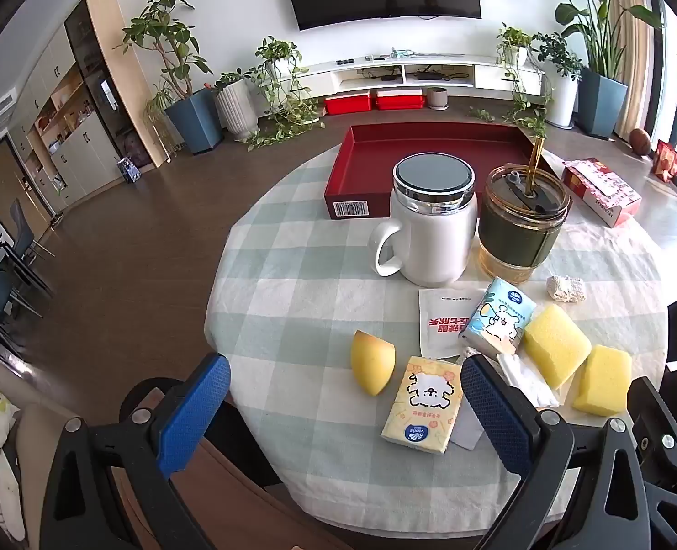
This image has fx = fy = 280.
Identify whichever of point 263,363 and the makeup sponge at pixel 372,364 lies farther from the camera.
point 263,363
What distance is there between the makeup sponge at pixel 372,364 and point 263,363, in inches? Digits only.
4.7
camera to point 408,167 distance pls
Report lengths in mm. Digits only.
240
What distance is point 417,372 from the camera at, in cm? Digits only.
21.7
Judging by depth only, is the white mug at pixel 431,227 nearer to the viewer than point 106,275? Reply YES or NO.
YES.
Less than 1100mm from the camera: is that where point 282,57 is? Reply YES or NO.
NO.
